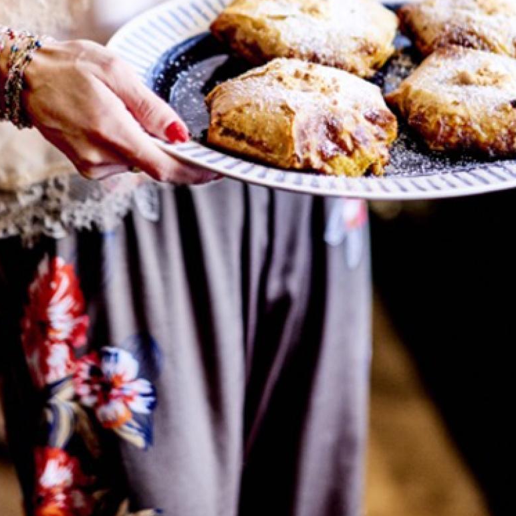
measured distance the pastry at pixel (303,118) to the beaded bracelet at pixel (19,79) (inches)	8
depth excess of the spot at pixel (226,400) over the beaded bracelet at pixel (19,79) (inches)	9
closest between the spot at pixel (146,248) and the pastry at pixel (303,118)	pastry at pixel (303,118)
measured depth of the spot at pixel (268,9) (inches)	44
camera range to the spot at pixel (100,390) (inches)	46
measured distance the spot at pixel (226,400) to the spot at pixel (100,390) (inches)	4
